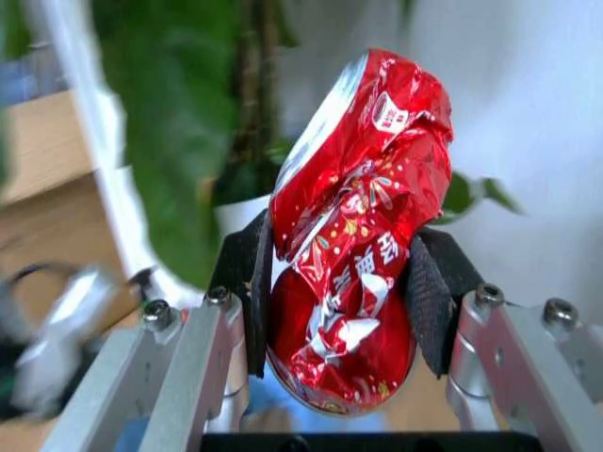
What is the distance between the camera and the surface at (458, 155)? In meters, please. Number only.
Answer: 0.688
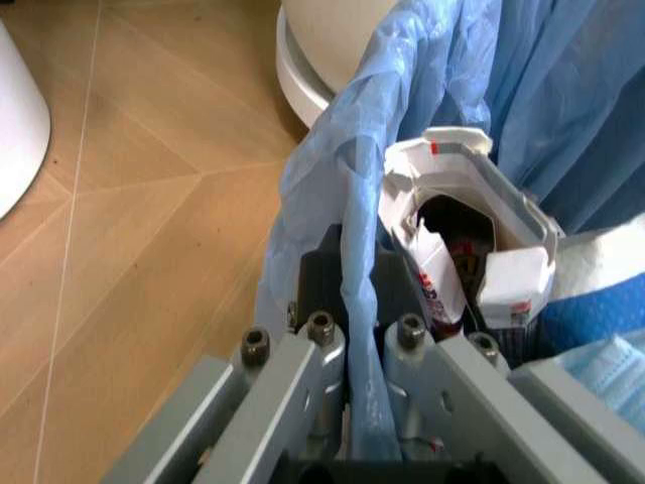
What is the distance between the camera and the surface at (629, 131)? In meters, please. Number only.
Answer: 0.174
